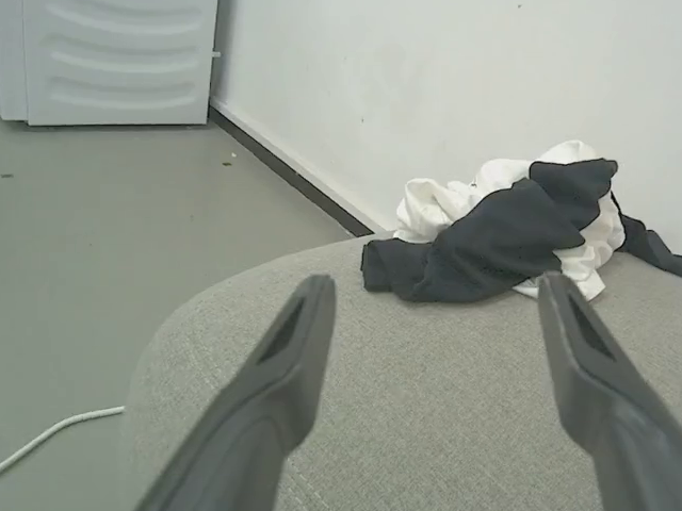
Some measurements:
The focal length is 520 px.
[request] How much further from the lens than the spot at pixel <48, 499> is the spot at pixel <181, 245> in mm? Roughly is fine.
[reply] 473
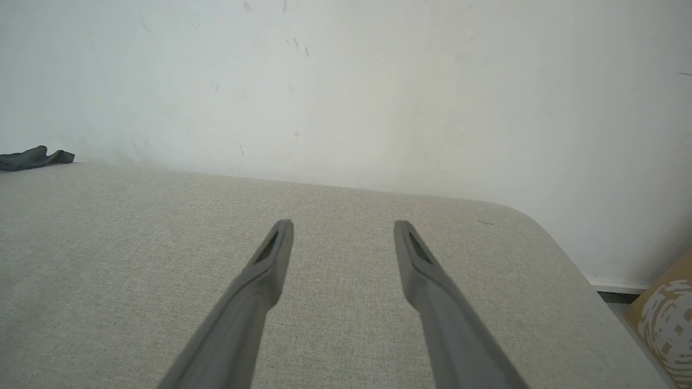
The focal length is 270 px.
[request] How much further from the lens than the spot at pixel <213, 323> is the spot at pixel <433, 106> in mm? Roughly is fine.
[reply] 425
